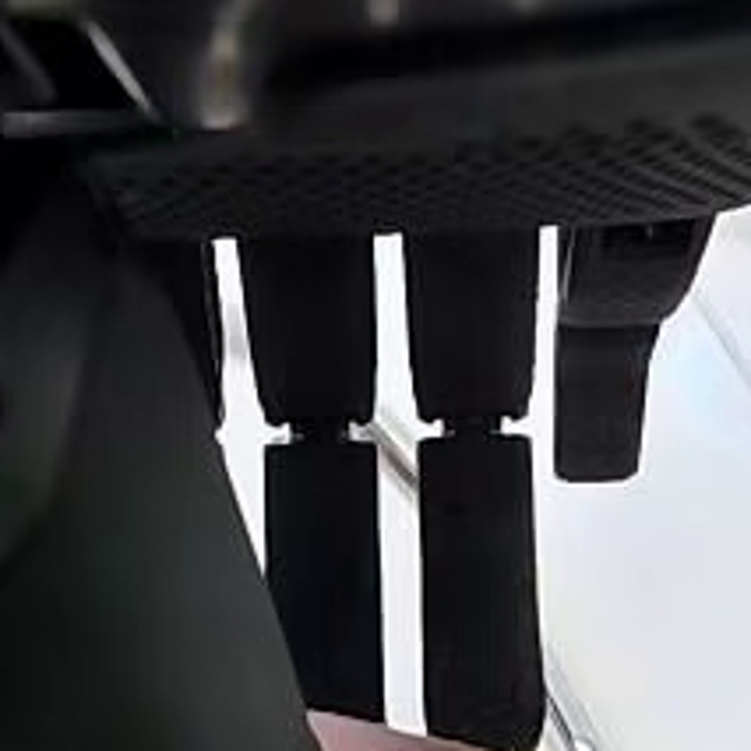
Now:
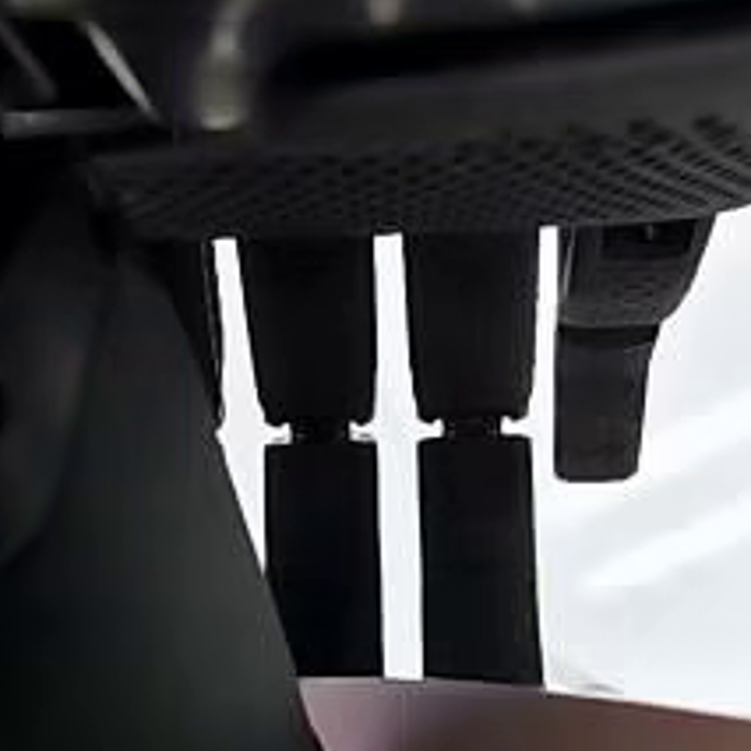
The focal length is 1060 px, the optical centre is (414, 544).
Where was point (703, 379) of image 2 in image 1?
out of view
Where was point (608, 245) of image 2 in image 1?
on the gripper
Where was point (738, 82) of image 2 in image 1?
on the gripper
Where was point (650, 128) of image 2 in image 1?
on the gripper
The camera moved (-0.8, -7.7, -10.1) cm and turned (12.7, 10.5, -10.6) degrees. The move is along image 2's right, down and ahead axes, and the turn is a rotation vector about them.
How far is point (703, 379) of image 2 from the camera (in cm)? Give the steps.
Same point in image 1: out of view, so can't triangulate
Depth: about 62.7 cm
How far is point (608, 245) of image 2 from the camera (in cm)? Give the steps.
Same point in image 1: it moves with the camera, so can't triangulate
Depth: about 11.9 cm
